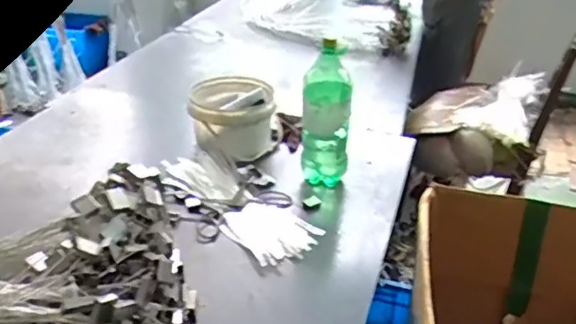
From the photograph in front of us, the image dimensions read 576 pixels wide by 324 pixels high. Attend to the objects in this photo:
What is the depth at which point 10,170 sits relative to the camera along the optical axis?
136.6 cm

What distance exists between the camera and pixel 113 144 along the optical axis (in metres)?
1.794

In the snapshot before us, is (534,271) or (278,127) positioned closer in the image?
(534,271)

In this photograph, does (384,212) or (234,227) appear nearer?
(234,227)

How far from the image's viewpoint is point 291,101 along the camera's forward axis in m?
1.683

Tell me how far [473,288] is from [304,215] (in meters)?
0.499

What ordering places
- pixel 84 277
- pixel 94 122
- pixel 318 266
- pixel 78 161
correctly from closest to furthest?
1. pixel 84 277
2. pixel 318 266
3. pixel 78 161
4. pixel 94 122

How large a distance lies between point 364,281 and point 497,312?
522mm

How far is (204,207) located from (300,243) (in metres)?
0.239

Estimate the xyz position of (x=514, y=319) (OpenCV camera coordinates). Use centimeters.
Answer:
(53.7, 37.3, 133.7)

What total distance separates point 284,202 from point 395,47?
1.473 m

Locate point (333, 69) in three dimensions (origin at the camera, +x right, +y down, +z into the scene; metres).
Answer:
(0.097, -0.196, 1.195)

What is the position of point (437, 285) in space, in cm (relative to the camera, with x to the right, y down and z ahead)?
(36.7, 30.2, 138.4)

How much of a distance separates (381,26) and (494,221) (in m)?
1.495

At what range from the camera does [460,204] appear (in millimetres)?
1218

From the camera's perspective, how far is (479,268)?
4.373 feet

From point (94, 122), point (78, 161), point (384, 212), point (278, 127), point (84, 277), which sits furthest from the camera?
point (94, 122)

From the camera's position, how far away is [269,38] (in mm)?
2679

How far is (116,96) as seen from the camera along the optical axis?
1892mm

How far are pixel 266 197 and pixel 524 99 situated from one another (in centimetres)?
147.0

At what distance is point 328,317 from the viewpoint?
931mm

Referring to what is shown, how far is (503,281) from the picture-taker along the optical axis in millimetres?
1335

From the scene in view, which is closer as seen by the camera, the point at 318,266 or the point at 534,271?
the point at 318,266
